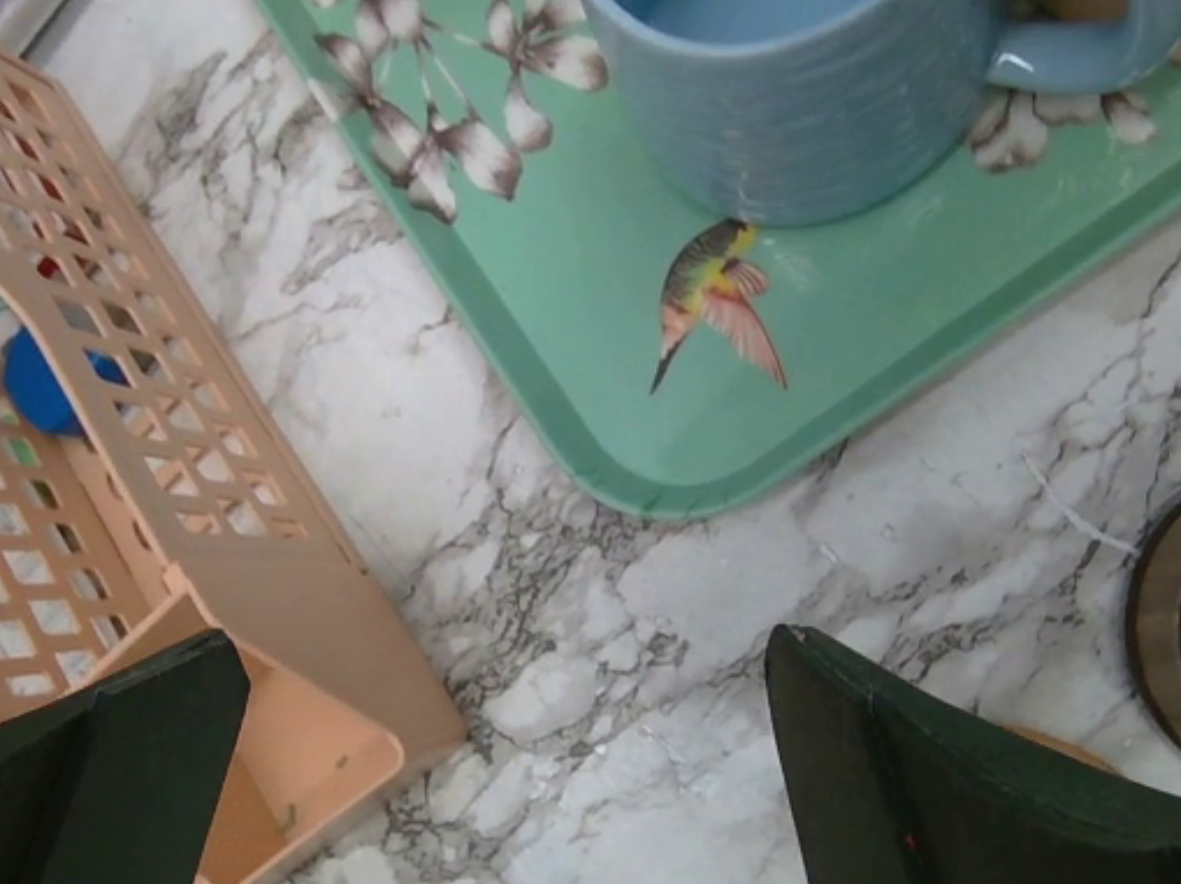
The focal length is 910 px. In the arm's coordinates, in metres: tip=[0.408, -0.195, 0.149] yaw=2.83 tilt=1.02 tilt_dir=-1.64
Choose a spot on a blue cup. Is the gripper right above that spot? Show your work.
Blue cup: pixel (794, 91)
Spot straight below the gripper: (681, 634)
Gap right in the picture ≈ 0.046 m
Gap up in the picture ≈ 0.116 m
Picture right, in the arm's axes = (cos(yaw), sin(yaw)) = (cos(2.83), sin(2.83)) = (-0.952, 0.307)
Picture up, in the arm's axes = (-sin(yaw), cos(yaw)) = (-0.307, -0.952)
Move = gap right × picture right + gap up × picture up = 0.046 × (-0.952, 0.307) + 0.116 × (-0.307, -0.952) = (-0.079, -0.096) m
Target = tip + move = (0.408, -0.195) + (-0.079, -0.096) = (0.329, -0.291) m
Length of the move = √((-0.079)² + (-0.096)²) = 0.124 m
Lined up (within 0.02 m)? 0.124 ≥ 0.02, so no
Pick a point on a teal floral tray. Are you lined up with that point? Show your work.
Teal floral tray: pixel (458, 75)
Spot straight below the gripper: (681, 634)
Gap right in the picture ≈ -0.067 m
Gap up in the picture ≈ 0.185 m
Picture right, in the arm's axes = (cos(yaw), sin(yaw)) = (cos(2.83), sin(2.83)) = (-0.952, 0.307)
Picture up, in the arm's axes = (-sin(yaw), cos(yaw)) = (-0.307, -0.952)
Move = gap right × picture right + gap up × picture up = -0.067 × (-0.952, 0.307) + 0.185 × (-0.307, -0.952) = (0.007, -0.197) m
Target = tip + move = (0.408, -0.195) + (0.007, -0.197) = (0.415, -0.392) m
Length of the move = √(0.007² + (-0.197)²) = 0.197 m
Lined up (within 0.02 m)? 0.197 ≥ 0.02, so no
